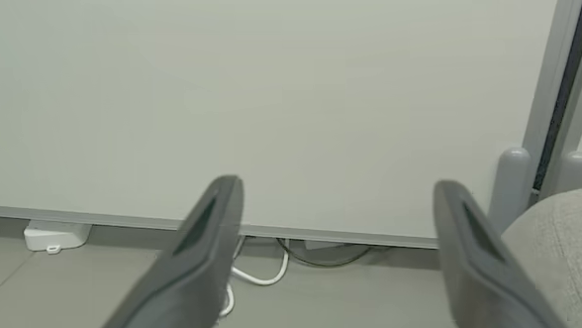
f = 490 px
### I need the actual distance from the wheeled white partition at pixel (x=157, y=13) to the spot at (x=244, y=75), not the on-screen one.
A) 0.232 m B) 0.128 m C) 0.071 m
B

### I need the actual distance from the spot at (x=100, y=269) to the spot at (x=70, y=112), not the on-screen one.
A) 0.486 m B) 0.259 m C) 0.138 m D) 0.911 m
B

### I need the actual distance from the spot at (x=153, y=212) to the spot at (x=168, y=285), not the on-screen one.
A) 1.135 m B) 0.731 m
B

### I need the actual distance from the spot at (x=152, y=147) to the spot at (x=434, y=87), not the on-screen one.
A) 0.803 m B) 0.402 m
B

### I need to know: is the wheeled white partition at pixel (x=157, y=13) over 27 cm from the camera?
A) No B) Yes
B

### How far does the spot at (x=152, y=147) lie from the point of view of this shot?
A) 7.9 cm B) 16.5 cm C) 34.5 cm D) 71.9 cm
D

